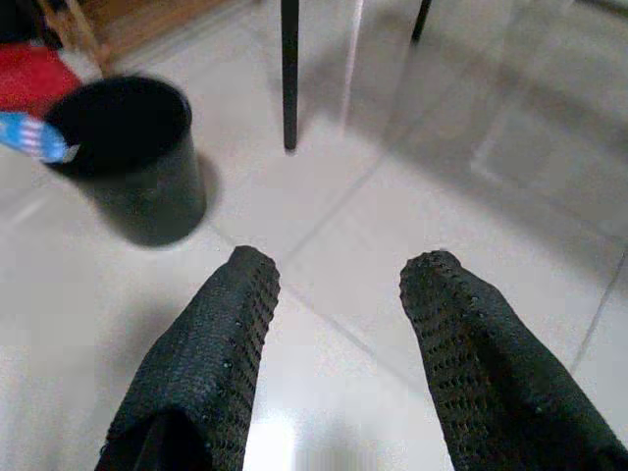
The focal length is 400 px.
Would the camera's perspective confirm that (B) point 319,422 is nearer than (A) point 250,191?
Yes

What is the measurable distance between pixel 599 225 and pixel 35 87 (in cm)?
136.6

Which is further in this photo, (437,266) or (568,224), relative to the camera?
(568,224)

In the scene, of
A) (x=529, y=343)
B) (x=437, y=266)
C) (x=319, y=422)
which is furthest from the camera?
(x=319, y=422)

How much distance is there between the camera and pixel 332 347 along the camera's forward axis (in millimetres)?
711

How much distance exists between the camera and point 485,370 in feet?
0.21

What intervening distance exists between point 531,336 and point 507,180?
0.96m

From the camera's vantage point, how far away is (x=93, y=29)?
102.4cm

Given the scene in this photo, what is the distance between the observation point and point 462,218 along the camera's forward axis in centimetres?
86.5

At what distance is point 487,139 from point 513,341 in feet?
3.35

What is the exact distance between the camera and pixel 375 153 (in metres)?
0.94

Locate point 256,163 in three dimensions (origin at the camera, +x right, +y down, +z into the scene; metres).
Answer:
(-0.127, -0.154, 0.909)

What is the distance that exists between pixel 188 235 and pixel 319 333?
1.089ft

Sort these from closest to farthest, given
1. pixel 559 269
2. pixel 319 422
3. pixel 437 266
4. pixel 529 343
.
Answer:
pixel 529 343 < pixel 437 266 < pixel 319 422 < pixel 559 269

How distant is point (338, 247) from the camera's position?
0.82m

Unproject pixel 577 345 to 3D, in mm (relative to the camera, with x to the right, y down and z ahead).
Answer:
(501, 217, 744)

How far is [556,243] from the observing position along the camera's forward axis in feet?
2.79

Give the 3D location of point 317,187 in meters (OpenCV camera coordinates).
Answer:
(0.011, -0.095, 0.885)

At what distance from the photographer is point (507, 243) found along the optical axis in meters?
0.84

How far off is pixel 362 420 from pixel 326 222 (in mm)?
387

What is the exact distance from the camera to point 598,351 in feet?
2.43

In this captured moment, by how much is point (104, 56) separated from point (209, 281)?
1.06 meters

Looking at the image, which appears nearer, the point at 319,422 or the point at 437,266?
the point at 437,266
